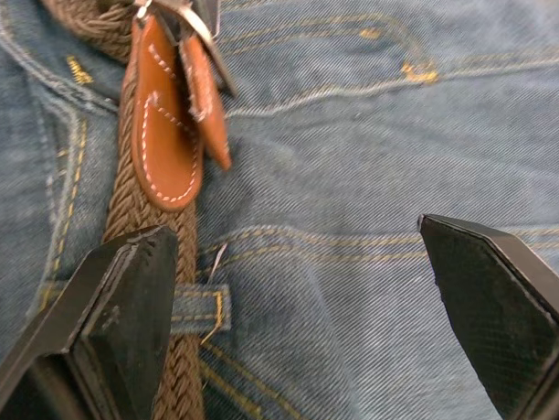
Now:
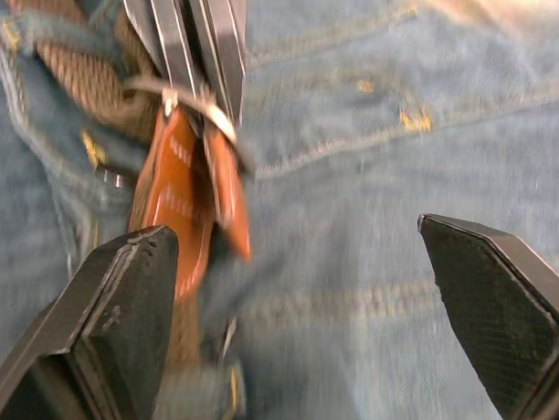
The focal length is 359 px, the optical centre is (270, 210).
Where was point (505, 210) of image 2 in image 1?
[504, 170]
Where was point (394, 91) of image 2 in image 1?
[399, 41]
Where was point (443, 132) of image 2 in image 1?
[448, 87]
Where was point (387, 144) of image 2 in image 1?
[387, 92]
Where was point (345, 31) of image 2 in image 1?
out of view
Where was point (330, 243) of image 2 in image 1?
[318, 185]
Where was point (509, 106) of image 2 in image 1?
[521, 67]
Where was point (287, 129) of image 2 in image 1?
[284, 70]
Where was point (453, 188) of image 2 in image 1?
[452, 143]
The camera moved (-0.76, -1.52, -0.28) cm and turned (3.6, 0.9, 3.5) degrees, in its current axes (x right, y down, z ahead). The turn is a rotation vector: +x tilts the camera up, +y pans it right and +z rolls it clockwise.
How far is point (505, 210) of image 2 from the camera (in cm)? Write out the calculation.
Match in image 1: (504, 170)
Lens distortion: small
With the camera's turn undone = (504, 170) rotated by (-3.6, -0.9, -3.5) degrees = (493, 179)
Shift in y = 179 - 210 = -31 px
Pixels from centre = 179 - 210 = -31 px
Depth = (focal length * move down - pixels from centre * move ahead) / shift = (359 * (-1.52) - (-31) * (-0.28)) / (-31) = (-545.68 - 8.68) / (-31) = -554.36 / (-31) = 17.9 cm
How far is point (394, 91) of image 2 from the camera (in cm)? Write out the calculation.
Match in image 1: (399, 41)
Lens distortion: small
With the camera's turn undone = (399, 41) rotated by (-3.6, -0.9, -3.5) degrees = (380, 62)
Shift in y = 62 - 91 = -29 px
Pixels from centre = 62 - 210 = -148 px
Depth = (focal length * move down - pixels from centre * move ahead) / shift = (359 * (-1.52) - (-148) * (-0.28)) / (-29) = (-545.68 - 41.44) / (-29) = -587.12 / (-29) = 20.2 cm
